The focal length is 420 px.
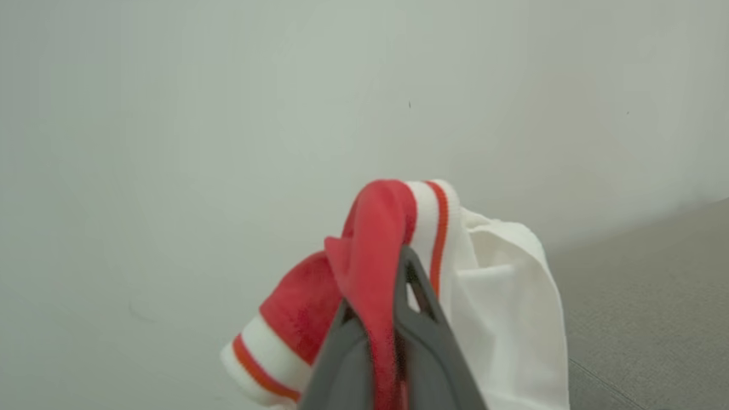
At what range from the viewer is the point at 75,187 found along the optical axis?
470 mm

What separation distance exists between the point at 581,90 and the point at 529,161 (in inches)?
6.87

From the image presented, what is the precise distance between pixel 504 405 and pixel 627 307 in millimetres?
488

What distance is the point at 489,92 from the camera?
700 millimetres

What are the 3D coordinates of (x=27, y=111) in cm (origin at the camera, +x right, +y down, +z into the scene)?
(-34.9, -9.7, 43.4)

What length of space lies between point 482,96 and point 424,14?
0.169 meters

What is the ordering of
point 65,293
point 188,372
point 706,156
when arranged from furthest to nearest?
point 706,156, point 188,372, point 65,293

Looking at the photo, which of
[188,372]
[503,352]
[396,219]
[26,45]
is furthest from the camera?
[188,372]

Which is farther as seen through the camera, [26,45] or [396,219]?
[26,45]

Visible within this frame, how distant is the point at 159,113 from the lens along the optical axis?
1.610 feet

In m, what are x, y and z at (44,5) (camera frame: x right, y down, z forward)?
(-0.318, -0.199, 0.418)

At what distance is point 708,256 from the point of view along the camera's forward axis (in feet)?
2.022

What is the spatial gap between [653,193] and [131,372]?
1.179 m

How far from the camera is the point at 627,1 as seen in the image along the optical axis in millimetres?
787

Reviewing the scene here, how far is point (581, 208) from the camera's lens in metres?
0.902

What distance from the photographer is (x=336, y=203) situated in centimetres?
62.5

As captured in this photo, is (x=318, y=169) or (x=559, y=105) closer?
(x=318, y=169)

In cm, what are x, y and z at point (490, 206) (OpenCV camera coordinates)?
(23.3, 0.3, 76.4)

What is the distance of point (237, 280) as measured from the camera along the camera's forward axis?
58.5 cm

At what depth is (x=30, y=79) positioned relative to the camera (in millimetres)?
429

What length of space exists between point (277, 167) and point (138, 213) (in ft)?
0.583

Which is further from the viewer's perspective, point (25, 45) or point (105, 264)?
point (105, 264)

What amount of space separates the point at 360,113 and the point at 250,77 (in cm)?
15.9
